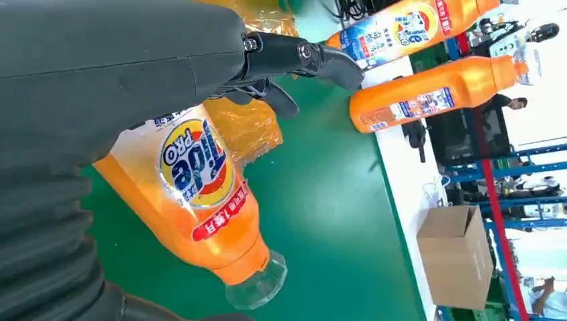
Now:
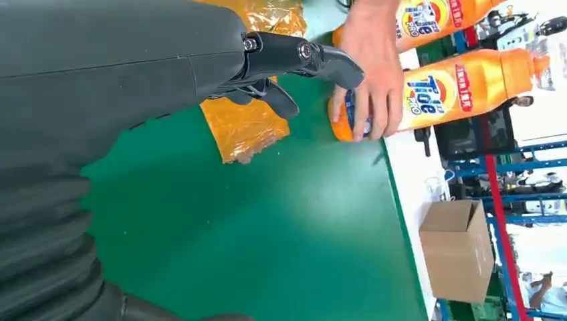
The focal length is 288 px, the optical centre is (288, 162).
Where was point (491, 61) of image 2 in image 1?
[482, 68]
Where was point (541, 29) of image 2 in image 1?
[532, 36]
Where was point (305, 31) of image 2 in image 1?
hidden
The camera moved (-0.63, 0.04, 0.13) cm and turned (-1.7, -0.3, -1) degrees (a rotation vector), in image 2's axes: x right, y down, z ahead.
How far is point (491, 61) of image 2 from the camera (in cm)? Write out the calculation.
Same point in image 1: (482, 68)
Lens distortion: small
With the camera's turn undone = (482, 68) rotated by (1.7, 0.3, 1) degrees = (488, 62)
Shift in x = 488 - 491 = -3 px, too small to triangulate
Depth ≈ 43.0 cm
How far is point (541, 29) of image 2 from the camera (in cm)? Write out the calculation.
Same point in image 1: (532, 36)
Lens distortion: small
With the camera's turn undone = (532, 36) rotated by (1.7, 0.3, 1) degrees = (540, 29)
Shift in x = 540 - 541 = -1 px, too small to triangulate
Depth ≈ 303.2 cm
